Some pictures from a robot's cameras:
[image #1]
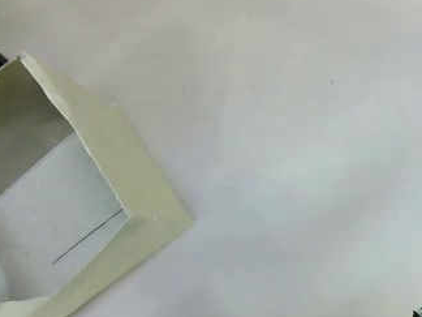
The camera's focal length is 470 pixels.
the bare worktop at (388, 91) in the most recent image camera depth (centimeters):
23
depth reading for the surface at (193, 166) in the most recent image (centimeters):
25
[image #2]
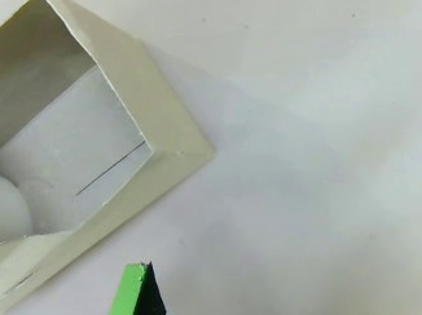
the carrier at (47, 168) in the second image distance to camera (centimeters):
28
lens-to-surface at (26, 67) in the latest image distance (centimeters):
22
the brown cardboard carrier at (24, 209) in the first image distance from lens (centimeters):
27
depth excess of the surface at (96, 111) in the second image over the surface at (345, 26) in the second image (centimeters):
4
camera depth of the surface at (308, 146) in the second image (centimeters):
24
